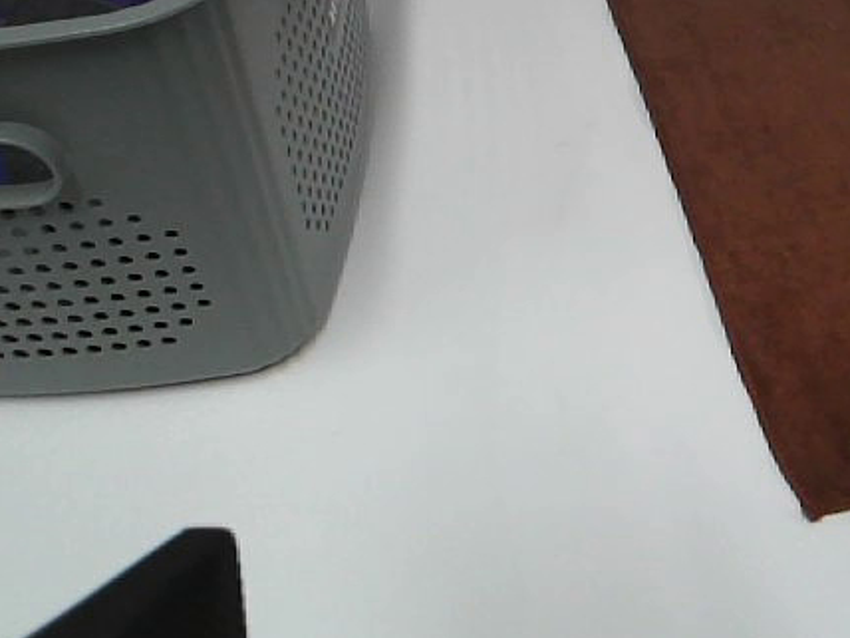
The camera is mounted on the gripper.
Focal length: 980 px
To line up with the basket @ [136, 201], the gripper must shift left.
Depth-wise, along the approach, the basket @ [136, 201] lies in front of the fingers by 257 millimeters.
